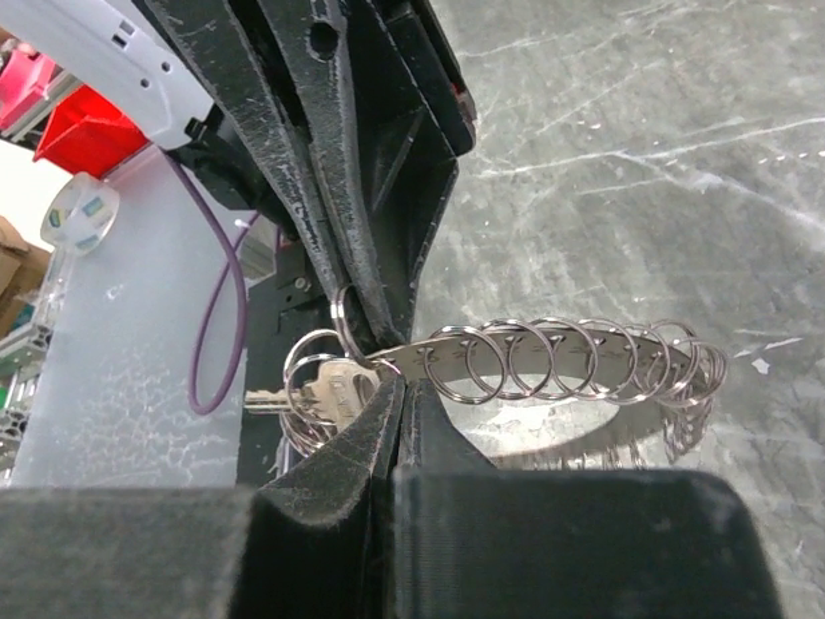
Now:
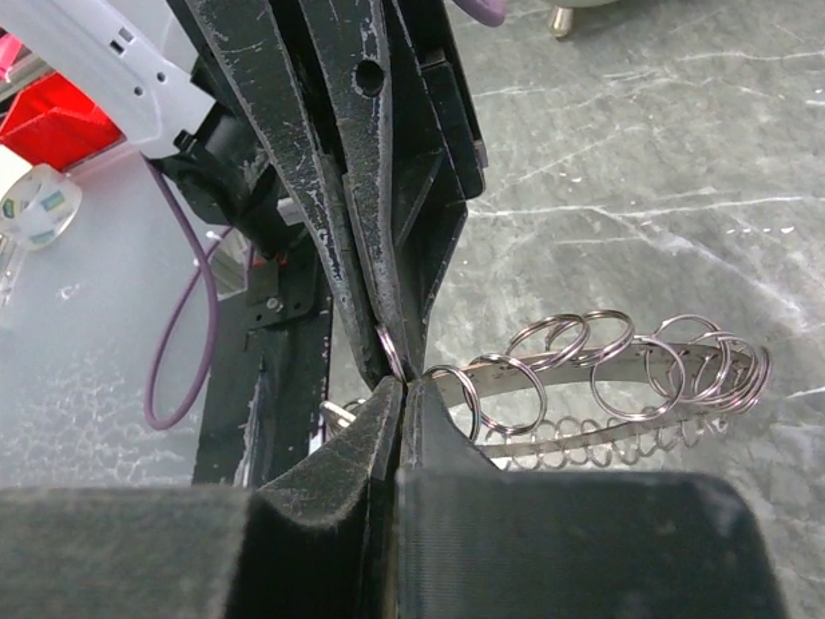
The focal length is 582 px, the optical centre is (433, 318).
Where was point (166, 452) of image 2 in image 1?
[212, 436]
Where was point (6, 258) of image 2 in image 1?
[57, 266]
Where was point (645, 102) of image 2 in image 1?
[663, 36]
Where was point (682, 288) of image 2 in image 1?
[713, 226]
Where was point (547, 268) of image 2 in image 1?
[570, 220]
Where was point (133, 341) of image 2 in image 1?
[175, 333]
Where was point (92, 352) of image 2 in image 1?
[140, 347]
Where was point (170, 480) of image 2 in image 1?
[217, 462]
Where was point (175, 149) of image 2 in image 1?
[187, 137]
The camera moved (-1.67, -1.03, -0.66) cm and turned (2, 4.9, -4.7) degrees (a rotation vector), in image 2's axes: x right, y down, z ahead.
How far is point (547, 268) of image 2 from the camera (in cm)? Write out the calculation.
Match in image 1: (570, 220)
Lens distortion: small
Without the rotation = (570, 220) rotated by (-2, -4.9, 4.7) degrees = (524, 251)
Disparity in x = 524 − 547 = -23 px
Pixels from centre = 524 − 433 = 91 px
Depth = (focal length × move right − pixels from centre × move ahead) ÷ disparity = (582 × (-1.67) − 91 × (-0.66)) ÷ (-23) = (-971.94 − (-60.06)) ÷ (-23) = -911.88 ÷ (-23) = 39.6 cm
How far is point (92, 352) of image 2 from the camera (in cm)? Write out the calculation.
Match in image 1: (140, 347)
Lens distortion: small
Without the rotation = (140, 347) rotated by (-2, -4.9, 4.7) degrees = (72, 342)
Disparity in x = 72 − 92 = -20 px
Pixels from centre = 72 − 433 = -361 px
Depth = (focal length × move right − pixels from centre × move ahead) ÷ disparity = (582 × (-1.67) − (-361) × (-0.66)) ÷ (-20) = (-971.94 − 238.26) ÷ (-20) = -1210.2 ÷ (-20) = 60.5 cm
